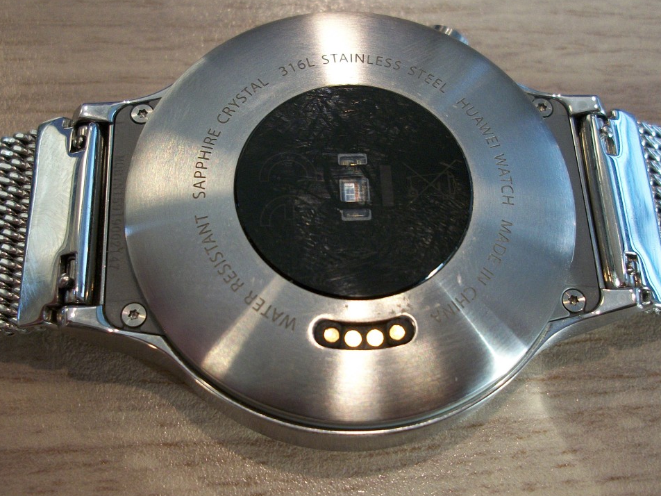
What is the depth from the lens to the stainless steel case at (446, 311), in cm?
7.8
